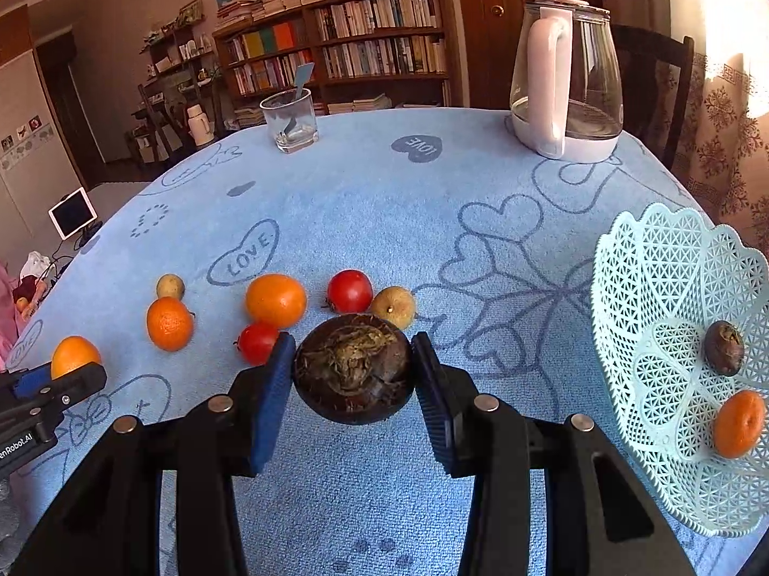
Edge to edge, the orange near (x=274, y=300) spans 40 mm.
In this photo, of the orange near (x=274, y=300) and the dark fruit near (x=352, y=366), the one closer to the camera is the dark fruit.
